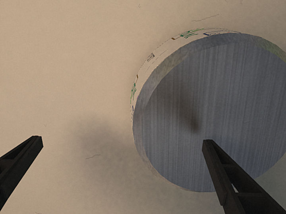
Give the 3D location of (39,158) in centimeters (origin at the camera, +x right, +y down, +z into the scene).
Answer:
(-6.4, 3.2, 15.1)

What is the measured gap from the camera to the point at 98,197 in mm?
167

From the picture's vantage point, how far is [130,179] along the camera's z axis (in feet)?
0.537

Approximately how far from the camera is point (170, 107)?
107 millimetres

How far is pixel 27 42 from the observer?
124mm

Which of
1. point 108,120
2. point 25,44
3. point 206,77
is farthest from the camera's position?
point 108,120

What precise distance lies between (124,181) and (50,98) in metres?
0.073

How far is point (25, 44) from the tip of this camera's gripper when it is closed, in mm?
72

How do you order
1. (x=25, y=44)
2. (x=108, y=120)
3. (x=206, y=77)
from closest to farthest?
1. (x=206, y=77)
2. (x=25, y=44)
3. (x=108, y=120)

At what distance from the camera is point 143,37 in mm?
129

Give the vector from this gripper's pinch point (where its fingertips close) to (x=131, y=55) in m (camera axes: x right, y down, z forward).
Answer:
(0.003, -0.044, 0.024)

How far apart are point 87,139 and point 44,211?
65mm

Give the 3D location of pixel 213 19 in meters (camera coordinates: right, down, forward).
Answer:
(0.037, -0.046, 0.128)

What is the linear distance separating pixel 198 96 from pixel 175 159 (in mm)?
33

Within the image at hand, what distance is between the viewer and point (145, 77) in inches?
4.35

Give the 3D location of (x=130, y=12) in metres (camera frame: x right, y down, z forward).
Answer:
(-0.006, -0.048, 0.123)

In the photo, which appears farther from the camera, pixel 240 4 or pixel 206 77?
pixel 240 4

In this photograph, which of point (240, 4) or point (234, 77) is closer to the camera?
point (234, 77)

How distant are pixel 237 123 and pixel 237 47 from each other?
0.118ft

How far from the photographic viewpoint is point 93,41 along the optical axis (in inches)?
5.00

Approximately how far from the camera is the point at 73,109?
0.141m

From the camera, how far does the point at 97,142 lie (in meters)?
0.151

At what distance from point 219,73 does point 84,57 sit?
71 mm

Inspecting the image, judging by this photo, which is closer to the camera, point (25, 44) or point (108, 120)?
point (25, 44)

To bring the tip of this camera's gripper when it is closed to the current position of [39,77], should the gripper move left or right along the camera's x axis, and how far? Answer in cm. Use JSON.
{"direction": "left", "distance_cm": 4.7}
